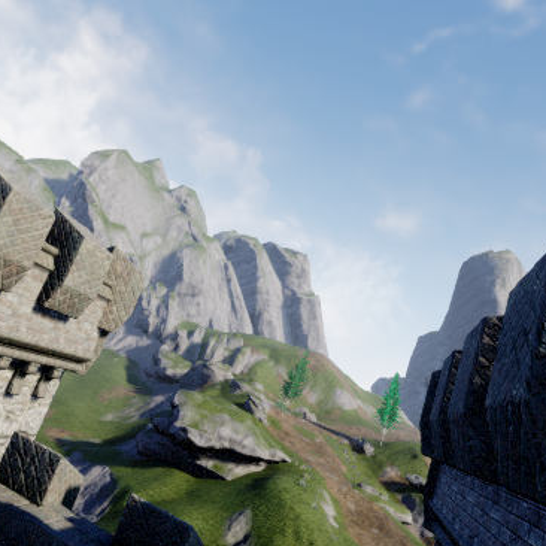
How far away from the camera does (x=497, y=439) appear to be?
14.8 ft

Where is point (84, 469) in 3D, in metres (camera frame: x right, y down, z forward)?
(-19.81, 20.28, 49.25)

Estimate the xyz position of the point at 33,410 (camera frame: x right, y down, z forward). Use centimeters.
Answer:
(-627, 358, 1209)

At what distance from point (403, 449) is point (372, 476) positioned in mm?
9140

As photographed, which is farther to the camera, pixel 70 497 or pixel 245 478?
pixel 245 478

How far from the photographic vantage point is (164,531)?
8.69 metres

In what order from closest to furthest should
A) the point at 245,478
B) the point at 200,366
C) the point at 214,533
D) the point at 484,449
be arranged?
the point at 484,449, the point at 214,533, the point at 245,478, the point at 200,366

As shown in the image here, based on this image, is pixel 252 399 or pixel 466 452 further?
pixel 252 399

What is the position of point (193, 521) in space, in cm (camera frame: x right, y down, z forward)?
(-676, 2016, 4008)

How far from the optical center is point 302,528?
40.4 metres

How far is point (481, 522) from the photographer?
6148mm

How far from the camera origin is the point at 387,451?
232 feet

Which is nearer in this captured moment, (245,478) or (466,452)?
(466,452)

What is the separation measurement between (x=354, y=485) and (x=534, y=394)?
181 ft

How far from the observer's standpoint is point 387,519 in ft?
161

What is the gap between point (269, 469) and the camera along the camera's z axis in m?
51.3

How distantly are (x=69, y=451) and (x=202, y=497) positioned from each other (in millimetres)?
19016

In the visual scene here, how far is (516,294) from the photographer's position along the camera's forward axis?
468 centimetres

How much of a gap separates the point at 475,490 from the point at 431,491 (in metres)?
4.19

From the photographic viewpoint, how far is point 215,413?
2038 inches

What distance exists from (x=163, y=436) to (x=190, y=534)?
4664 cm

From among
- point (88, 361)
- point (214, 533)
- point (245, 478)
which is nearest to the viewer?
point (88, 361)

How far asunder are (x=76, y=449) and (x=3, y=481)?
164ft
